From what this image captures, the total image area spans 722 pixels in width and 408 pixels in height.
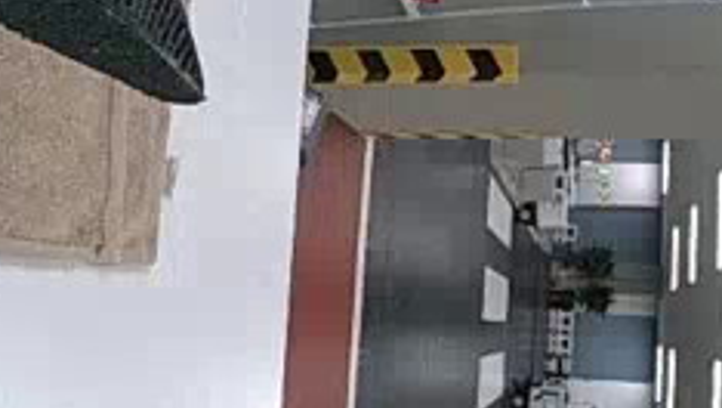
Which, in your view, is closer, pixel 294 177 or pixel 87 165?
pixel 87 165

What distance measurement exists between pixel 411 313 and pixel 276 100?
357.8 centimetres

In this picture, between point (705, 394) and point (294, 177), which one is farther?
point (705, 394)

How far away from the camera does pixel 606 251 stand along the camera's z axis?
1166.7 centimetres

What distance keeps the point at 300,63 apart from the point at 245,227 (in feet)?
0.535

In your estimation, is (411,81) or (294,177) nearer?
(294,177)

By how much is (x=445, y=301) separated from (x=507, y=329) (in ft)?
11.675

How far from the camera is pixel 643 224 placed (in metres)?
11.541

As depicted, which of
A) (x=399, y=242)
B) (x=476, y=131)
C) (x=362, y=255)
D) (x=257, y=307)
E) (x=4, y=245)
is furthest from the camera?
(x=399, y=242)

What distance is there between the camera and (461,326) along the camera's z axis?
5408 mm

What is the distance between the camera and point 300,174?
8.384ft

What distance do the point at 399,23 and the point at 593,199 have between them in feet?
34.370

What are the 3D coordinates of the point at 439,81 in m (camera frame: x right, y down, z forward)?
(0.274, -0.411, 2.303)

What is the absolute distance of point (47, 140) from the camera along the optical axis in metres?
0.342

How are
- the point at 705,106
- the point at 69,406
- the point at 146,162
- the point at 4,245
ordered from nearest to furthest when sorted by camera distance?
1. the point at 4,245
2. the point at 69,406
3. the point at 146,162
4. the point at 705,106

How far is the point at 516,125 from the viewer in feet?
8.990

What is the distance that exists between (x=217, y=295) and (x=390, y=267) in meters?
3.162

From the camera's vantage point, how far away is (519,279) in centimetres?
896.6

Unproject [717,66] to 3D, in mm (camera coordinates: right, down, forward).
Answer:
(1100, -430, 1964)

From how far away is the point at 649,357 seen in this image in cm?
1112.9

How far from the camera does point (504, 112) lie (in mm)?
2609

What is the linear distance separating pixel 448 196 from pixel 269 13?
439.9 centimetres

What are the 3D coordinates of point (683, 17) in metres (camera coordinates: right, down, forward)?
(1.010, -0.589, 2.018)
